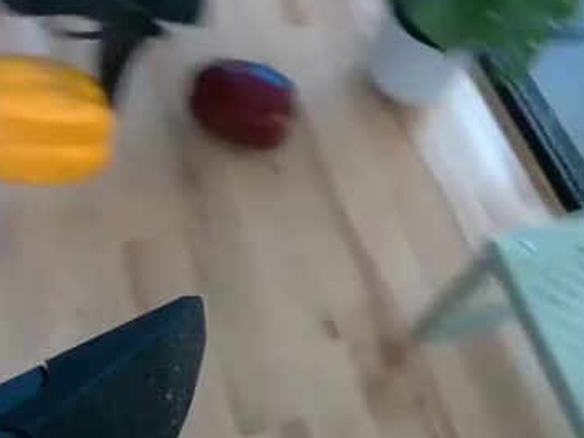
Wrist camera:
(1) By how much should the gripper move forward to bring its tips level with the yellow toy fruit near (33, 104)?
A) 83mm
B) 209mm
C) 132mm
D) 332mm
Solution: B
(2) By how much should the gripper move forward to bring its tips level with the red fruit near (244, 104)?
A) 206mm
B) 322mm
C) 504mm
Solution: B
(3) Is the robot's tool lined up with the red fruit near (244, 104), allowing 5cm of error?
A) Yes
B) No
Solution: B
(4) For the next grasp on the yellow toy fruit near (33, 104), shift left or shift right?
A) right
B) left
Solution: B
